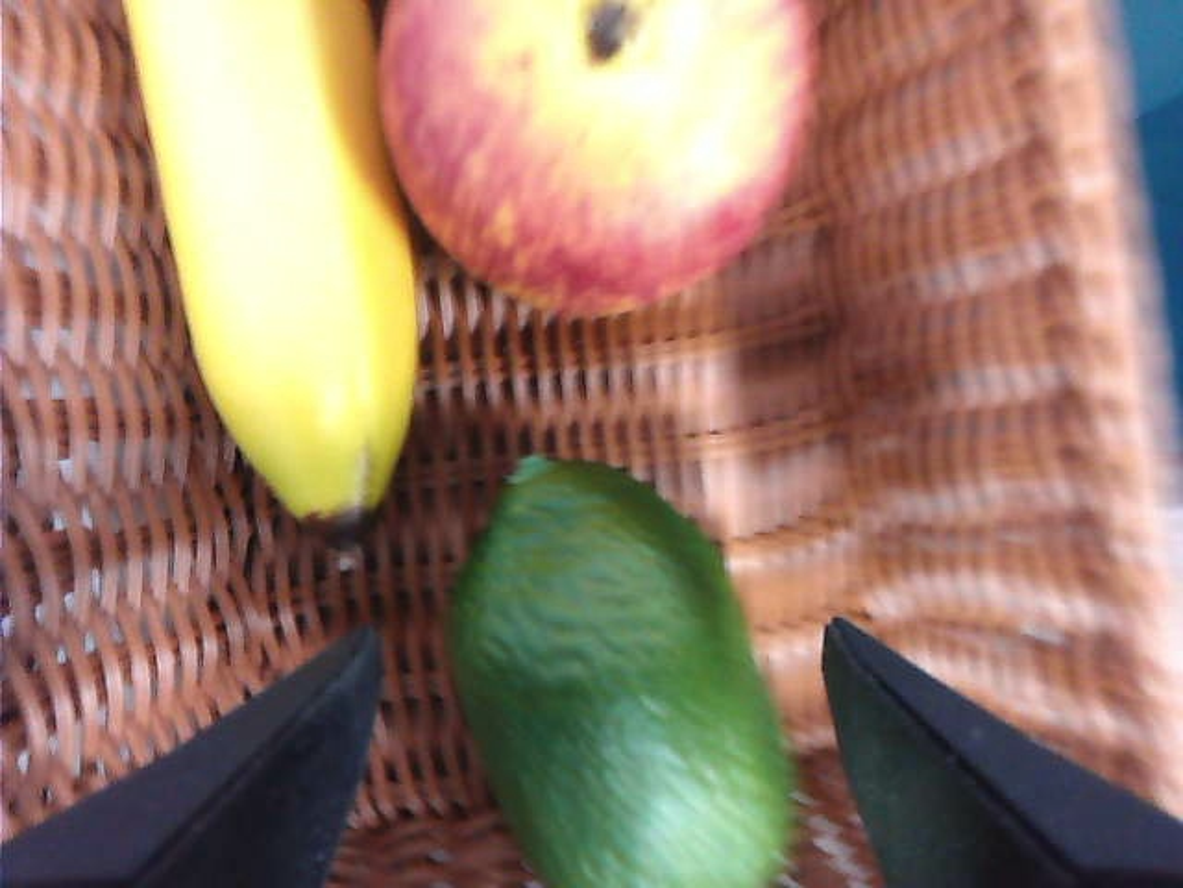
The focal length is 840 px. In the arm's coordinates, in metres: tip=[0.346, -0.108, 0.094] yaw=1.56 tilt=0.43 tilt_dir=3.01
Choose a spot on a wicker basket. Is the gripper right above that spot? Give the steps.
Wicker basket: pixel (925, 426)
Where the gripper would land: (609, 638)
Error right in the picture ≈ 0.064 m
Error up in the picture ≈ 0.036 m
Picture right, in the arm's axes = (cos(yaw), sin(yaw)) = (cos(1.56), sin(1.56)) = (0.011, 1.000)
Picture up, in the arm's axes = (-sin(yaw), cos(yaw)) = (-1.000, 0.011)
Move = error right × picture right + error up × picture up = 0.064 × (0.011, 1.000) + 0.036 × (-1.000, 0.011) = (-0.035, 0.064) m
New position = tip + move = (0.346, -0.108) + (-0.035, 0.064) = (0.311, -0.044) m
Distance to move = √((-0.035)² + 0.064²) = 0.073 m
Lined up (within 0.02 m)? 0.073 ≥ 0.02, so no
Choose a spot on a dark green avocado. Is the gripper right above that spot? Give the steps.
Dark green avocado: pixel (618, 692)
Where the gripper would land: (609, 638)
Error right in the picture ≈ 0.001 m
Error up in the picture ≈ -0.009 m
Picture right, in the arm's axes = (cos(yaw), sin(yaw)) = (cos(1.56), sin(1.56)) = (0.011, 1.000)
Picture up, in the arm's axes = (-sin(yaw), cos(yaw)) = (-1.000, 0.011)
Move = error right × picture right + error up × picture up = 0.001 × (0.011, 1.000) + (-0.009) × (-1.000, 0.011) = (0.009, 0.001) m
New position = tip + move = (0.346, -0.108) + (0.009, 0.001) = (0.355, -0.107) m
Distance to move = √(0.009² + 0.001²) = 0.009 m
Lined up (within 0.02 m)? 0.009 < 0.02, so yes
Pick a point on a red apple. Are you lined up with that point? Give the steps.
Red apple: pixel (592, 139)
Where the gripper would land: (609, 638)
Error right in the picture ≈ -0.004 m
Error up in the picture ≈ 0.072 m
Picture right, in the arm's axes = (cos(yaw), sin(yaw)) = (cos(1.56), sin(1.56)) = (0.011, 1.000)
Picture up, in the arm's axes = (-sin(yaw), cos(yaw)) = (-1.000, 0.011)
Move = error right × picture right + error up × picture up = -0.004 × (0.011, 1.000) + 0.072 × (-1.000, 0.011) = (-0.072, -0.003) m
New position = tip + move = (0.346, -0.108) + (-0.072, -0.003) = (0.274, -0.111) m
Distance to move = √((-0.072)² + (-0.003)²) = 0.072 m
Lined up (within 0.02 m)? 0.072 ≥ 0.02, so no
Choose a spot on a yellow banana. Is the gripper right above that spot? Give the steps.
Yellow banana: pixel (276, 241)
Where the gripper would land: (609, 638)
Error right in the picture ≈ -0.055 m
Error up in the picture ≈ 0.063 m
Picture right, in the arm's axes = (cos(yaw), sin(yaw)) = (cos(1.56), sin(1.56)) = (0.011, 1.000)
Picture up, in the arm's axes = (-sin(yaw), cos(yaw)) = (-1.000, 0.011)
Move = error right × picture right + error up × picture up = -0.055 × (0.011, 1.000) + 0.063 × (-1.000, 0.011) = (-0.064, -0.054) m
New position = tip + move = (0.346, -0.108) + (-0.064, -0.054) = (0.282, -0.162) m
Distance to move = √((-0.064)² + (-0.054)²) = 0.084 m
Lined up (within 0.02 m)? 0.084 ≥ 0.02, so no
